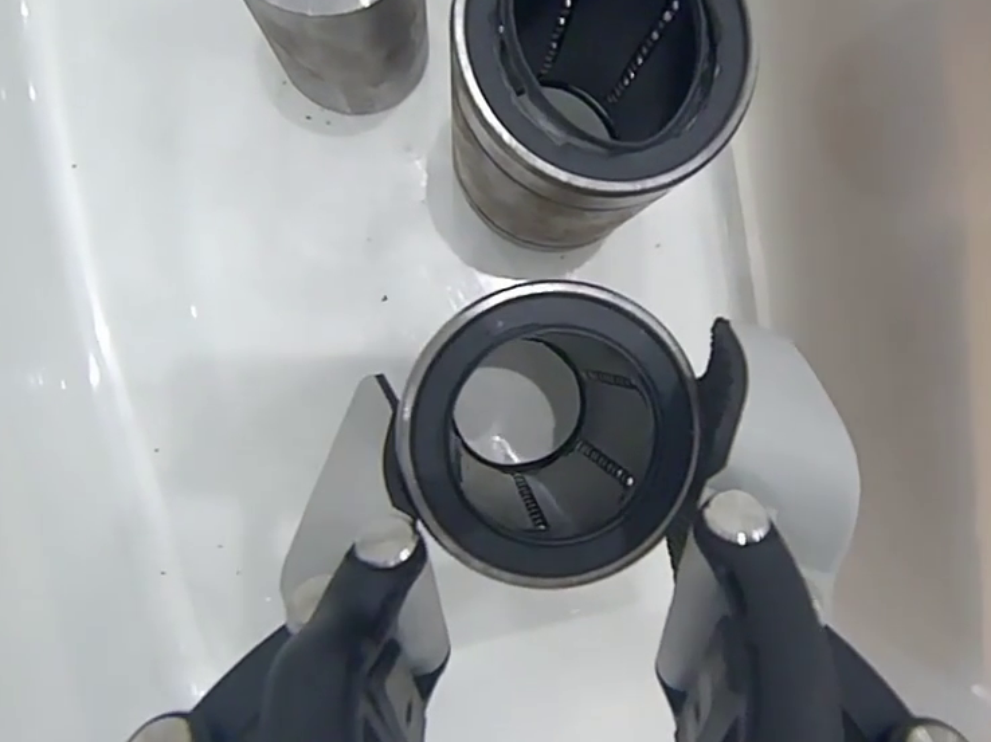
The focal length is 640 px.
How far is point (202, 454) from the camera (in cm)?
16.4
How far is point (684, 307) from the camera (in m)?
0.184
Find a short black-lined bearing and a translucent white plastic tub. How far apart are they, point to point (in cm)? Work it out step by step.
Short black-lined bearing: at (604, 59), depth ~ 14.3 cm
Translucent white plastic tub: at (73, 286), depth ~ 15.6 cm
Difference across the image ~ 14.1 cm
Depth difference = 15.6 - 14.3 = 1.3 cm
Straight-line distance = sqrt(difference across the image**2 + depth difference**2) = sqrt(14.1**2 + 1.3**2) = 14.2 cm
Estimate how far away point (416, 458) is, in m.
0.103
